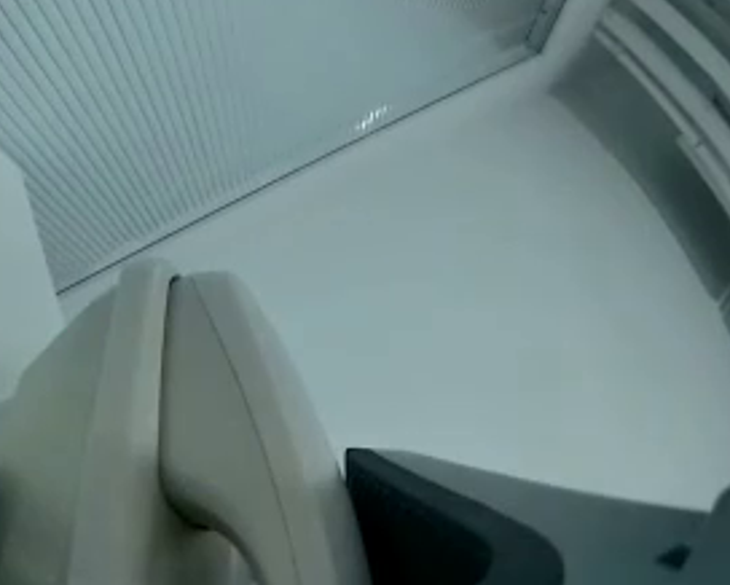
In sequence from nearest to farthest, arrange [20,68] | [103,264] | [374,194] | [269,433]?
[269,433]
[20,68]
[103,264]
[374,194]

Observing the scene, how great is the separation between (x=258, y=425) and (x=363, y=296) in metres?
1.060

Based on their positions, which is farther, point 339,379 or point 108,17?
point 339,379

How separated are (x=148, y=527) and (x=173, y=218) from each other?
3.354 ft

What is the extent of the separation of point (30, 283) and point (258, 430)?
52.8cm

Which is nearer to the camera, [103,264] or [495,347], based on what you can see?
[103,264]

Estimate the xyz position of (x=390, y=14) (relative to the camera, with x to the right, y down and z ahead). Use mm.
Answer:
(101, -602, 835)

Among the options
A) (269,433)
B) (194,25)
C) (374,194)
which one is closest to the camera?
(269,433)

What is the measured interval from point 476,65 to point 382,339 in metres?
0.900

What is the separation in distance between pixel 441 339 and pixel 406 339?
10.3cm

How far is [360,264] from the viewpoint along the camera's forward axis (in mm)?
1158

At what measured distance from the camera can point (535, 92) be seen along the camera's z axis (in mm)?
1433

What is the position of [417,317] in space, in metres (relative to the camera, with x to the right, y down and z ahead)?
(0.144, 0.069, 1.189)

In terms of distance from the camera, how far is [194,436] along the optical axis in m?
0.088

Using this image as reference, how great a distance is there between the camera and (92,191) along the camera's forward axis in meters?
0.696

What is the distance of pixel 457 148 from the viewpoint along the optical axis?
1.303 meters

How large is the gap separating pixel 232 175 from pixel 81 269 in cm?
48.9

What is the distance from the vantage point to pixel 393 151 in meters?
1.230

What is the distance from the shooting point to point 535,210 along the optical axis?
1.360 metres

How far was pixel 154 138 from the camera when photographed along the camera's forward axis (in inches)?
27.26

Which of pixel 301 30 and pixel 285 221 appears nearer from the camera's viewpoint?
pixel 301 30

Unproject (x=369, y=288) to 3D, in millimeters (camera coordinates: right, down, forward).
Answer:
(12, -11, 1157)

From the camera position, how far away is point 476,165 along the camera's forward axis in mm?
1316
